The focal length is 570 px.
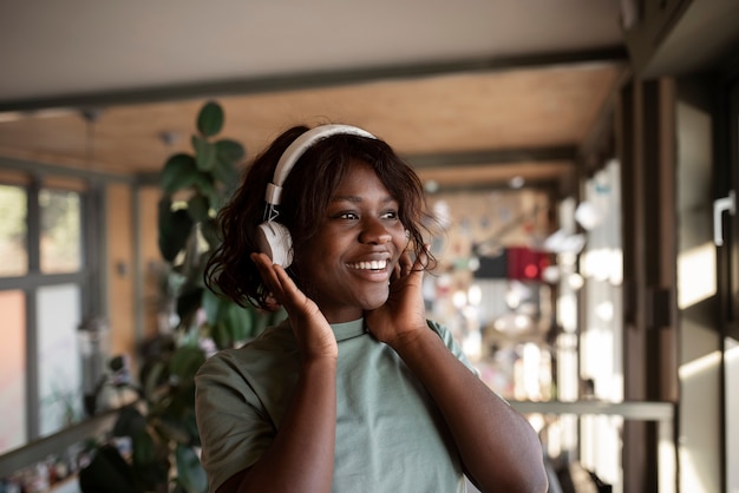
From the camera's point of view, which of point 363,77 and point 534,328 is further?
point 534,328

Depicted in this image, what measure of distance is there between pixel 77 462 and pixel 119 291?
186 inches

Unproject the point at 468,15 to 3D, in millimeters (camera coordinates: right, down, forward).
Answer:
(350, -819, 2021)

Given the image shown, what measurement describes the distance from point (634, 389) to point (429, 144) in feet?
9.86

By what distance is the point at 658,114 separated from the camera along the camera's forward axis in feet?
6.60

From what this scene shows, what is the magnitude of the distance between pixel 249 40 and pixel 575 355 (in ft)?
13.3

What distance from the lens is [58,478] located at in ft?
15.1

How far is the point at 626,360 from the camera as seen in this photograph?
253 cm

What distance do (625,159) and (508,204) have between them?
14.9ft

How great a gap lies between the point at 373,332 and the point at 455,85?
2439mm

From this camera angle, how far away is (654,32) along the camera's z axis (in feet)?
5.29

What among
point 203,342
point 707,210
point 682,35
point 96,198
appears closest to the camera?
point 682,35

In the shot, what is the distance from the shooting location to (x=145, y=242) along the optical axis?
6.87 metres

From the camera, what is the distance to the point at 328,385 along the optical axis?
0.71 meters

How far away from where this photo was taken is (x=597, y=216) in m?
3.19

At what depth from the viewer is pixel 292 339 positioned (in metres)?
0.84

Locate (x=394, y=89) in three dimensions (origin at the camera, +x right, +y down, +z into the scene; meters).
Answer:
(0.14, -0.87, 3.13)

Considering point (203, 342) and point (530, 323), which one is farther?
point (530, 323)

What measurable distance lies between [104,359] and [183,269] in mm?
4868

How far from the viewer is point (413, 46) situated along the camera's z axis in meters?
2.31

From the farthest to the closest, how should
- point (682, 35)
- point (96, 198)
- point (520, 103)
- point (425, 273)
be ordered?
1. point (96, 198)
2. point (520, 103)
3. point (682, 35)
4. point (425, 273)

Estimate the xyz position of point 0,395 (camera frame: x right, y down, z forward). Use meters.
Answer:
(-3.25, 1.32, 5.02)

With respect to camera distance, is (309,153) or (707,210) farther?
(707,210)
